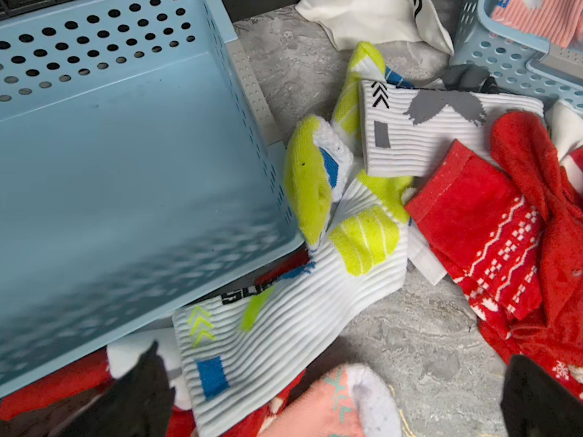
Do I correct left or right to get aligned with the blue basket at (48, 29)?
Left
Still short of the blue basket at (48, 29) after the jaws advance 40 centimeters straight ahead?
No
